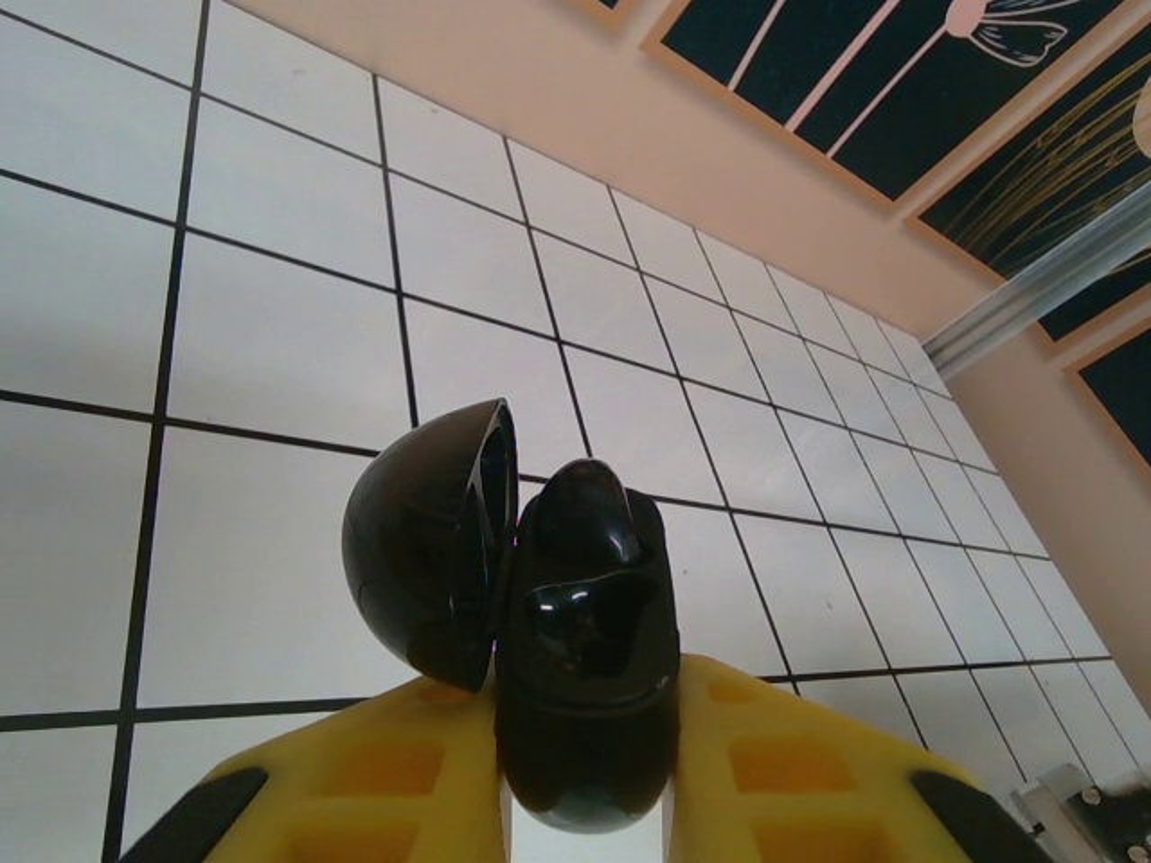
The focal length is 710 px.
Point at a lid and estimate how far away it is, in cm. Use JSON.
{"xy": [428, 520], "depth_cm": 7.3}
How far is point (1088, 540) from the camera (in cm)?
74.2
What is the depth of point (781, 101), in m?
0.549
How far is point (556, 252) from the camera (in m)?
0.470
